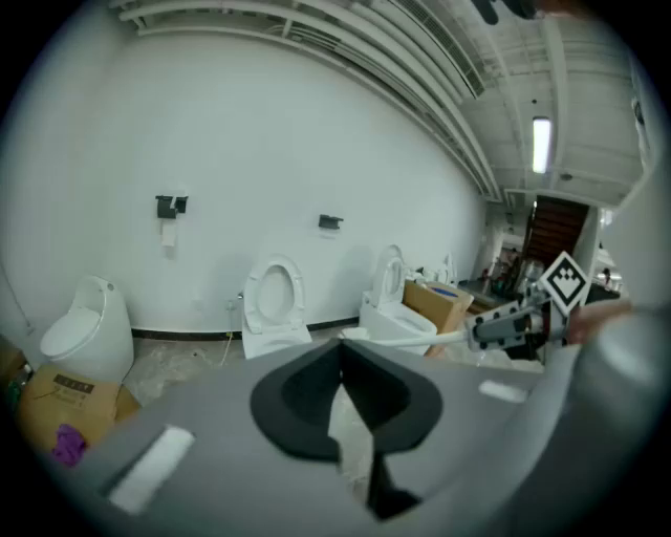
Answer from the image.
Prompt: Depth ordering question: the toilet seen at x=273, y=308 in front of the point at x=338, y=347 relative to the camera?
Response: nope

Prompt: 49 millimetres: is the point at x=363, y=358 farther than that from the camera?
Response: yep

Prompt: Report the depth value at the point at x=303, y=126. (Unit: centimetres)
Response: ~96.8 centimetres

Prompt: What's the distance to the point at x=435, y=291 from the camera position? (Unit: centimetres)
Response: ~134.0 centimetres

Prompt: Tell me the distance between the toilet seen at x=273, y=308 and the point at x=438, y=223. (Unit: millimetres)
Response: ~2501 millimetres

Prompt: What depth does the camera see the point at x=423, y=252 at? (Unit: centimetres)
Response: ~210.2 centimetres

